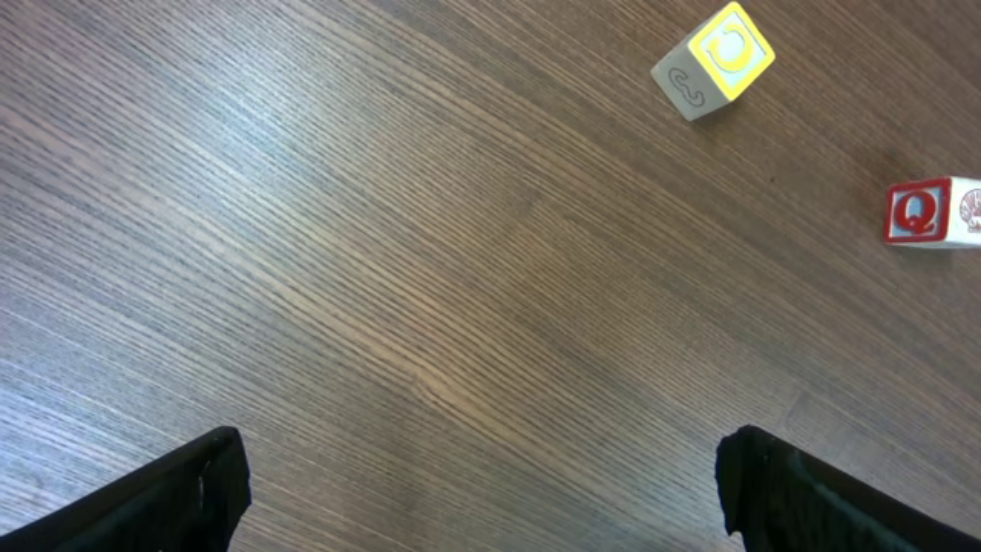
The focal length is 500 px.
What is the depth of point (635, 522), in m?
0.229
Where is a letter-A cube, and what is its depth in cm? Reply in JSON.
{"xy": [724, 54], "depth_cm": 19.8}
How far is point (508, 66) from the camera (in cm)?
21.4
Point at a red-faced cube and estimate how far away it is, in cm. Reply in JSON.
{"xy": [935, 206], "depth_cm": 22.8}
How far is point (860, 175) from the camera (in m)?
0.248
